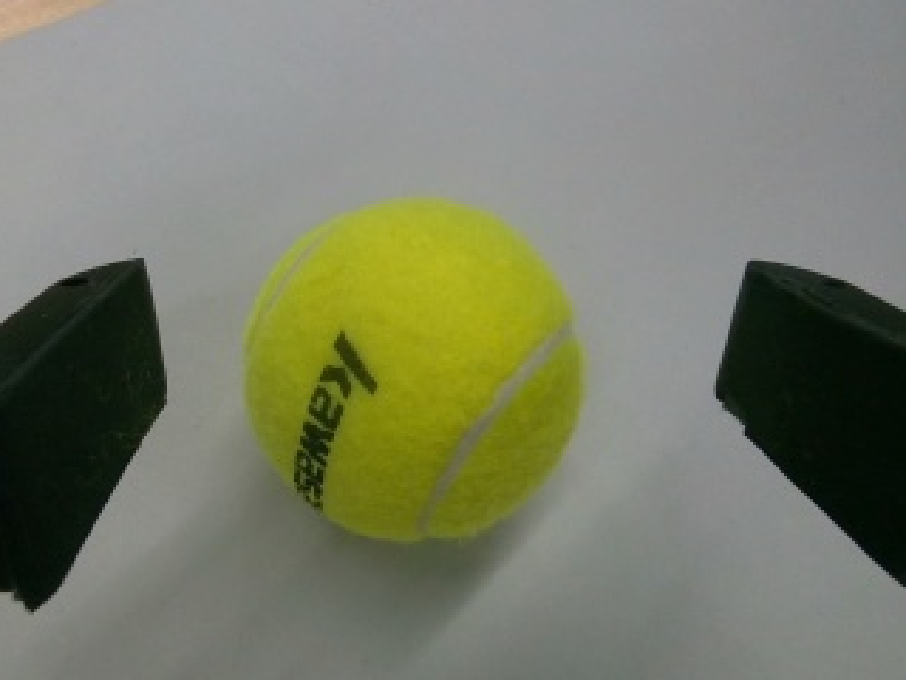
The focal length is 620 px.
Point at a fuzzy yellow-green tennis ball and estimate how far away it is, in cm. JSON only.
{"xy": [411, 347], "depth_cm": 9.2}
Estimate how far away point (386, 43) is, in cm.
21.9
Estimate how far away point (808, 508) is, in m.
0.15
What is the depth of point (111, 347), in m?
0.08
